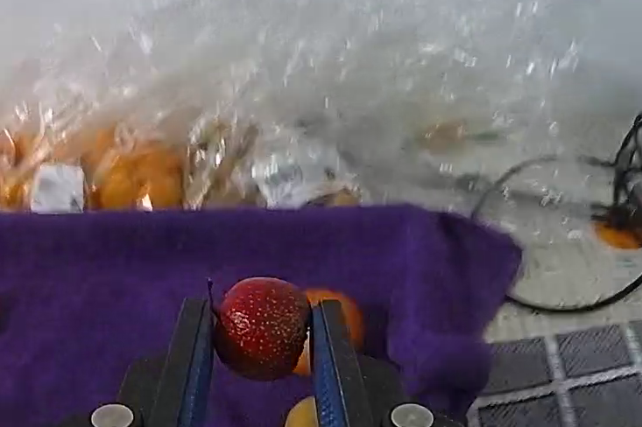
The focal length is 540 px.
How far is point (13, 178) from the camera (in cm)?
40.1
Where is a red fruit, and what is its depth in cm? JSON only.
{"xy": [262, 327], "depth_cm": 11.4}
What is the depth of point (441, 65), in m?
0.323
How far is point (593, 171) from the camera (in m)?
0.319
